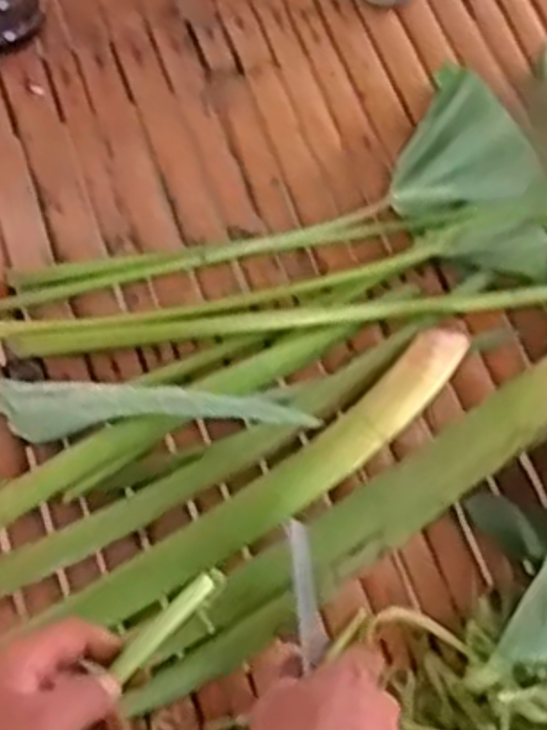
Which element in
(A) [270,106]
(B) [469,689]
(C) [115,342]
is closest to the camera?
(B) [469,689]

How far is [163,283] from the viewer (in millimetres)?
806

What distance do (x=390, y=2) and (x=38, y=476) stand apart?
490mm

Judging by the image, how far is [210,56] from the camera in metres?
0.892

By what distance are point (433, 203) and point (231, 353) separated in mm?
194

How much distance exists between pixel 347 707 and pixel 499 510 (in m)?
0.203

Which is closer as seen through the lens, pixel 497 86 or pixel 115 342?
pixel 115 342

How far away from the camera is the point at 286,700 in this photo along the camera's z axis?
2.000 ft

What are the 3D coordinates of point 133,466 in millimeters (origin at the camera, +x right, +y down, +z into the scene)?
(-97, 70, 751)

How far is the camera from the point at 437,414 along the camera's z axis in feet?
2.538

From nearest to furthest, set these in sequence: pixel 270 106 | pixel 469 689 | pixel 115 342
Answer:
pixel 469 689 → pixel 115 342 → pixel 270 106

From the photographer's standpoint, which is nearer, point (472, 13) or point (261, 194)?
point (261, 194)

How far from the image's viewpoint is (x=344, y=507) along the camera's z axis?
2.427 feet

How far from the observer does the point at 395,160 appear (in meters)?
0.846

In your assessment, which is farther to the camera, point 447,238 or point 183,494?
point 447,238

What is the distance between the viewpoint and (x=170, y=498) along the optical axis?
732 mm

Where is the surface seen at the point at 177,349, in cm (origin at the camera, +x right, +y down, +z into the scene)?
(-7.0, -1.1, 78.7)

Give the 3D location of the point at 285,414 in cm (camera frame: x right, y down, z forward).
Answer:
(0.8, 3.3, 74.1)

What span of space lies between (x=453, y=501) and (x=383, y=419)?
7.1 cm

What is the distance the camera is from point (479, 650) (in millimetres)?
695

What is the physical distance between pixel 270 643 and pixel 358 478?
5.02 inches

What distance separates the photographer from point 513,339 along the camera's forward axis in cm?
81.3

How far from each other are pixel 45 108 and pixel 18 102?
0.022 m
